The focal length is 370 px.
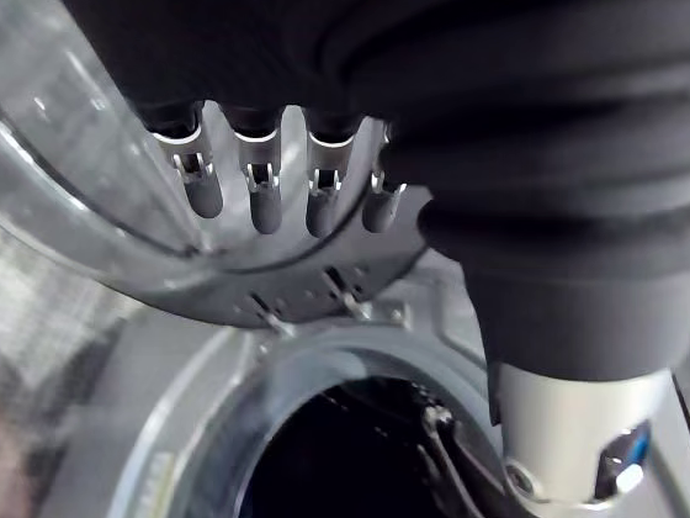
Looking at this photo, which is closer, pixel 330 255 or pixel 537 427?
pixel 537 427

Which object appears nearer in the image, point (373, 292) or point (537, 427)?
point (537, 427)

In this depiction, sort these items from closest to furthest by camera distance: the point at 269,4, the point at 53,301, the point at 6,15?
the point at 269,4 < the point at 6,15 < the point at 53,301

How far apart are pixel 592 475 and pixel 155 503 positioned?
1.259 feet

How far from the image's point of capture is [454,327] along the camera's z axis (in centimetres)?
29.7

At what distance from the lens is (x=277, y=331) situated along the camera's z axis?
375 millimetres

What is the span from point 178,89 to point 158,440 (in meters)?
0.387

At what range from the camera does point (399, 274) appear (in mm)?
303

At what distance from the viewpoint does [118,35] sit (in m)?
0.077

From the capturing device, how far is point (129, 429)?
0.389 m

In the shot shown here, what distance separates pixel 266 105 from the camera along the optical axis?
0.291 ft

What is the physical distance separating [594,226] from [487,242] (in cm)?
1.6

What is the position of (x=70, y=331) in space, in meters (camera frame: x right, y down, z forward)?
(-0.426, 0.112, 0.569)

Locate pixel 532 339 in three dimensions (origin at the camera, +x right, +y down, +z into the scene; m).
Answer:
(0.038, 0.016, 0.075)

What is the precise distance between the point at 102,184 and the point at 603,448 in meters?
0.341

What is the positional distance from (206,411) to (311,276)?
183 millimetres

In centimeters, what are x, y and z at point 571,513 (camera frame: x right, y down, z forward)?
(6.1, 6.9, 9.8)

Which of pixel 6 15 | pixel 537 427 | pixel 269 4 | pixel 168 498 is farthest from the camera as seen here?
pixel 168 498

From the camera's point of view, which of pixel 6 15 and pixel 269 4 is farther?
pixel 6 15

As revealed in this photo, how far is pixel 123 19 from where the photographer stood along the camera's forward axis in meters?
0.073

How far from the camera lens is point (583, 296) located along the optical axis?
6.2 centimetres

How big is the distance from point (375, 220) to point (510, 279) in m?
0.123

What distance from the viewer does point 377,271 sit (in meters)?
0.307
